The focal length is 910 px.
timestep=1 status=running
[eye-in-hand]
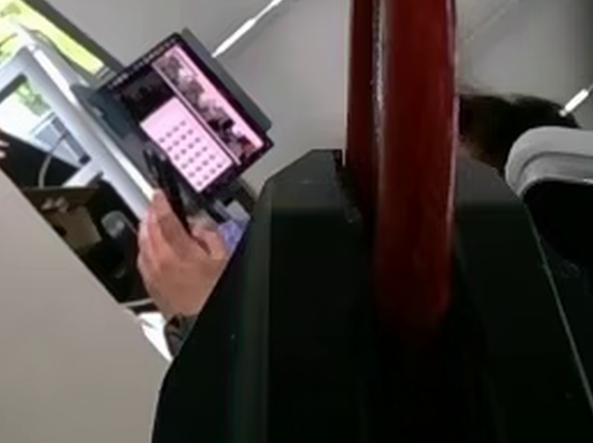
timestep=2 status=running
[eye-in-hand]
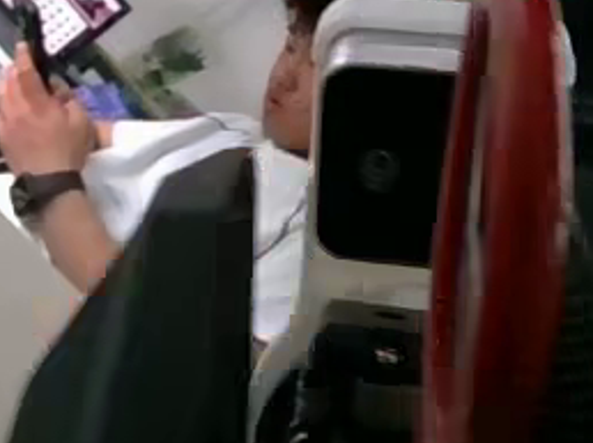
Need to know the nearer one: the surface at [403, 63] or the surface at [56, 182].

surface at [403, 63]

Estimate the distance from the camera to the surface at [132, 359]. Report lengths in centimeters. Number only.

6.6

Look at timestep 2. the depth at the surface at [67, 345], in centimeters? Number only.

7.1

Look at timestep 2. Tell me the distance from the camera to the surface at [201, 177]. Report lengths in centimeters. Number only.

8.7

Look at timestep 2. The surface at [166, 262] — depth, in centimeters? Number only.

7.4

